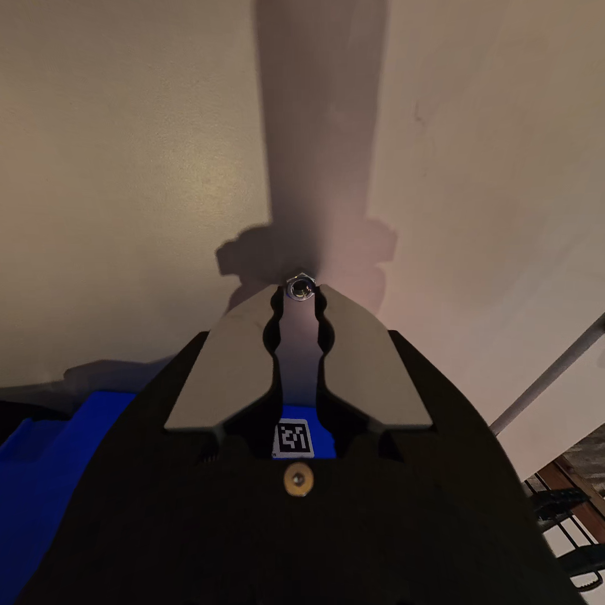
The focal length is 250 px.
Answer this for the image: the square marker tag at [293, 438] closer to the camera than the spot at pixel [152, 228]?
No.

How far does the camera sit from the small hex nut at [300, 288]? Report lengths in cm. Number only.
14.3

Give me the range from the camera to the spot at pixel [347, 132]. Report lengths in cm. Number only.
11.4

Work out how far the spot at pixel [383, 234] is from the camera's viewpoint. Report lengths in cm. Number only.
14.3

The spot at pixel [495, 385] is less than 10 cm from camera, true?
No.

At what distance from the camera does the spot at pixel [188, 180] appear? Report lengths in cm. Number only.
11.5

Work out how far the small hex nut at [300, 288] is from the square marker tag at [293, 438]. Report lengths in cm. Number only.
11.4

